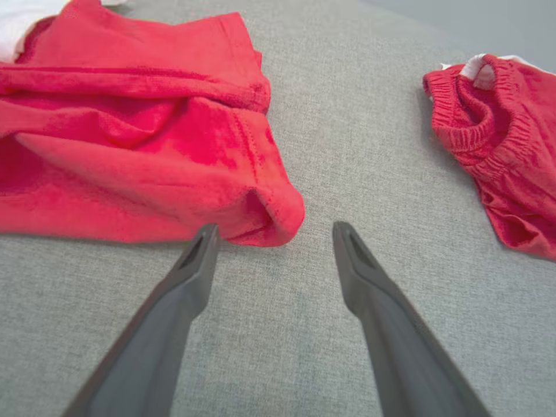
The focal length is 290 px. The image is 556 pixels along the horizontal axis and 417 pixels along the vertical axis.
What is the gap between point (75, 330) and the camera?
0.449 ft

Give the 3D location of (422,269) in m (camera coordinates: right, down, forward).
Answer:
(0.092, 0.039, 0.186)

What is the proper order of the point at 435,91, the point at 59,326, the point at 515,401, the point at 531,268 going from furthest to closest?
the point at 435,91 > the point at 531,268 > the point at 515,401 > the point at 59,326

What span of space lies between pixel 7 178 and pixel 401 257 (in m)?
0.230

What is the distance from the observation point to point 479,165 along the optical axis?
0.662ft

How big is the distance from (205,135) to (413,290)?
6.21 inches

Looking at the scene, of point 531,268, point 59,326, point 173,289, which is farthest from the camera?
point 531,268

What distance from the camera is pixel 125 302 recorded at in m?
0.145

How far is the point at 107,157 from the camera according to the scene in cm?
12.0

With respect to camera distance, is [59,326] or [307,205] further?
[307,205]

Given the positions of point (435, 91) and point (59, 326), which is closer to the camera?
point (59, 326)

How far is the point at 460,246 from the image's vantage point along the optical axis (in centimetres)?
19.9

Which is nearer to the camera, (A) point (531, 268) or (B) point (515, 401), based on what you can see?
(B) point (515, 401)

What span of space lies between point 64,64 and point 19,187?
0.073 metres

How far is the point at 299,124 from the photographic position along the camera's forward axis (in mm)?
211

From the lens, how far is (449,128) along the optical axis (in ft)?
0.678

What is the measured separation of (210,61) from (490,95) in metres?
0.215

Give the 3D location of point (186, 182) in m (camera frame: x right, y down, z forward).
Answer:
(-0.039, -0.011, 0.120)

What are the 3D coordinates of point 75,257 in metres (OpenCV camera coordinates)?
(-0.108, 0.026, 0.146)

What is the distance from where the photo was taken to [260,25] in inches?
10.26

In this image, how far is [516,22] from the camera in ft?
1.903

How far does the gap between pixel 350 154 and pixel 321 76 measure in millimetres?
82

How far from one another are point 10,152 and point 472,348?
274 millimetres
